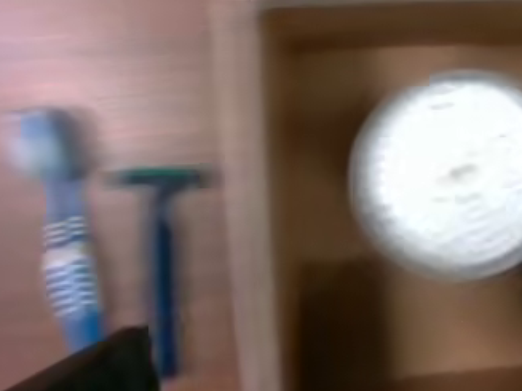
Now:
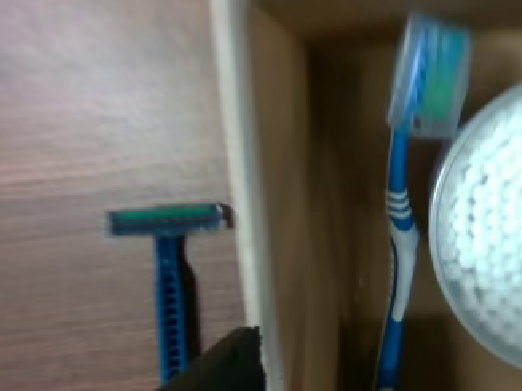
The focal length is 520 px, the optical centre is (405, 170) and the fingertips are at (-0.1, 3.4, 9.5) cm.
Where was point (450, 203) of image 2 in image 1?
[367, 160]
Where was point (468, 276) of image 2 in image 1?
[382, 211]
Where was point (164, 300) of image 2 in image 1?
[161, 242]
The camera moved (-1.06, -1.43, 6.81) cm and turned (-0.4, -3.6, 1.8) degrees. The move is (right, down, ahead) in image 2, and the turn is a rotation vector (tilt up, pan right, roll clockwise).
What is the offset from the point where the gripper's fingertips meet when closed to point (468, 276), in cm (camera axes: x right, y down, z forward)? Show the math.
Same point in image 1: (382, 211)
Lens distortion: small
Corrected for the turn = (382, 211) rotated by (0.4, 3.6, -1.8) degrees = (416, 208)
Shift in y = 208 − 276 = -68 px
Pixels from centre = 208 − 170 = 38 px
Depth = (focal length × move down − pixels from centre × move ahead) ÷ shift = (520 × (-1.43) − 38 × 6.81) ÷ (-68) = (-743.6 − 258.78) ÷ (-68) = -1002.38 ÷ (-68) = 14.7 cm
Right of the camera = (x − centre x) × depth ÷ focal length = (468 − 405) × 14.7 ÷ 520 = 1.8 cm
Down from the camera = (y − centre y) × depth ÷ focal length = (276 − 170) × 14.7 ÷ 520 = 3.0 cm
Offset = (right, down, depth) − fingertips = (1.8, 3.0, 14.7) − (-0.1, 3.4, 9.5) = (1.9, -0.4, 5.2) cm
Is that point where the fingertips would close? no
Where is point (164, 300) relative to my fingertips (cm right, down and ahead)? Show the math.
Same point in image 1: (161, 242)
Lens distortion: small
Corrected for the turn = (161, 242) rotated by (0.4, 3.6, -1.8) degrees = (202, 243)
Shift in y = 243 − 300 = -57 px
Pixels from centre = 243 − 170 = 73 px
Depth = (focal length × move down − pixels from centre × move ahead) ÷ shift = (520 × (-1.43) − 73 × 6.81) ÷ (-57) = (-743.6 − 497.13) ÷ (-57) = -1240.73 ÷ (-57) = 21.8 cm
Right of the camera = (x − centre x) × depth ÷ focal length = (164 − 405) × 21.8 ÷ 520 = -10.1 cm
Down from the camera = (y − centre y) × depth ÷ focal length = (300 − 170) × 21.8 ÷ 520 = 5.5 cm
Offset = (right, down, depth) − fingertips = (-10.1, 5.5, 21.8) − (-0.1, 3.4, 9.5) = (-10.0, 2.1, 12.3) cm
Is that point where the fingertips would close? no
